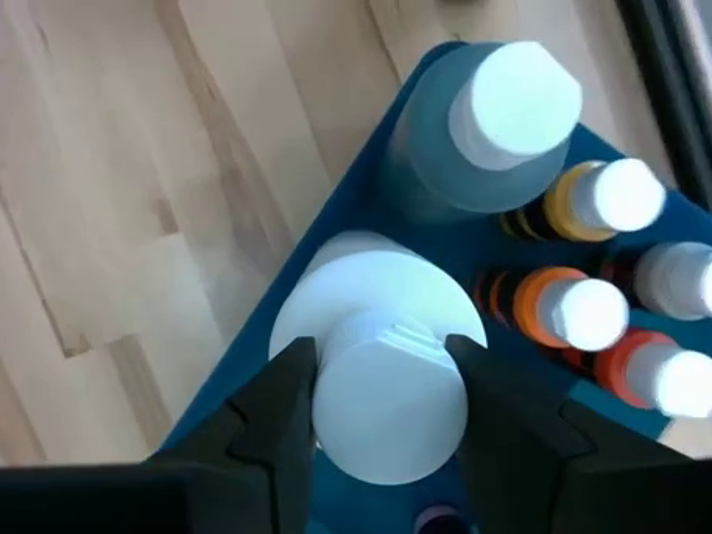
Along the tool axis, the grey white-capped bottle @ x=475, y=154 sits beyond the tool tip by 4.2 centimetres.
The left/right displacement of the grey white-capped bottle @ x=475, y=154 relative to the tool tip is 2.4 centimetres to the right.
